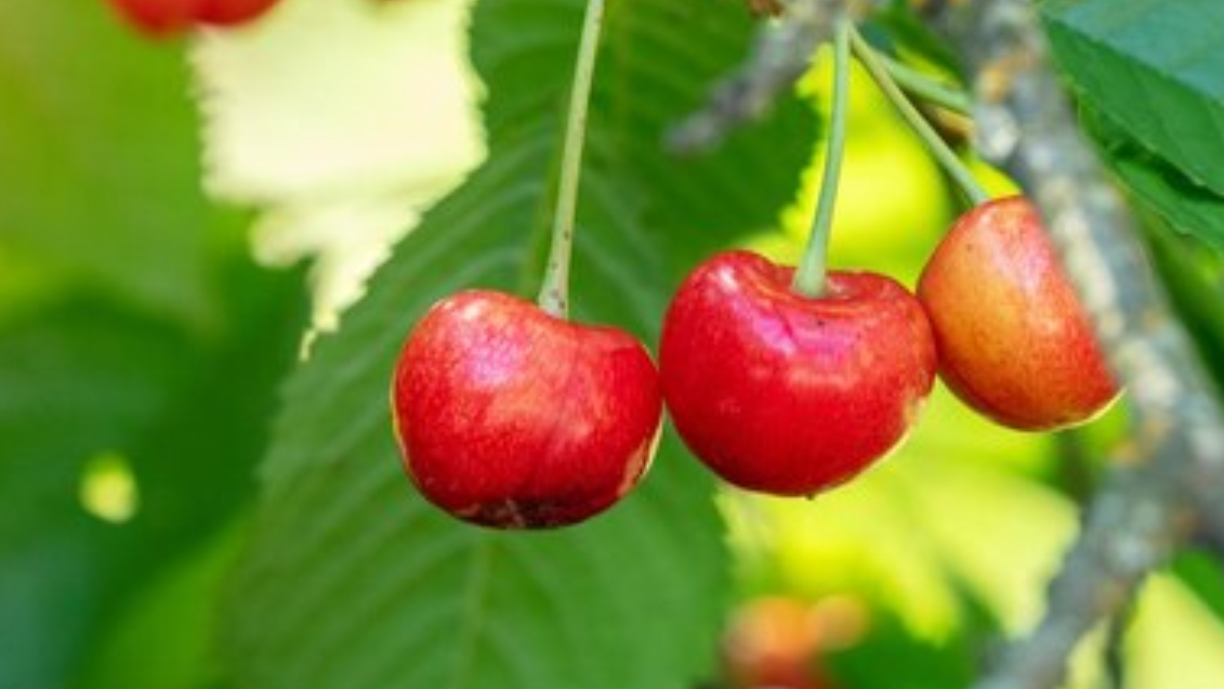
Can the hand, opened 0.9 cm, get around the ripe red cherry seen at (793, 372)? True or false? false
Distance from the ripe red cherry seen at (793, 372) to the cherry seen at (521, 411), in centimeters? roughly 2.2 cm
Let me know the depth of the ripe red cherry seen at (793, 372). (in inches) Approximately 12.7 in.
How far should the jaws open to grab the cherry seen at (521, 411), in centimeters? Roughly 2.1 cm.
